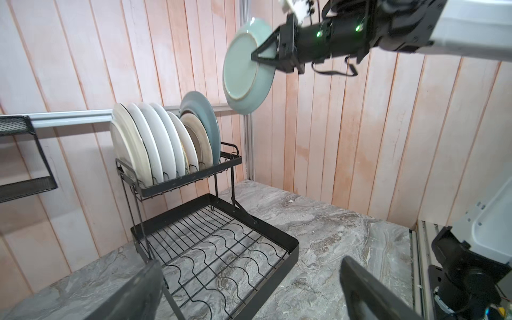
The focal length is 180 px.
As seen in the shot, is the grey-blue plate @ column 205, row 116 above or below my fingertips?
above

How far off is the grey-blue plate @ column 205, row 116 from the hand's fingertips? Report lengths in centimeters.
39.5

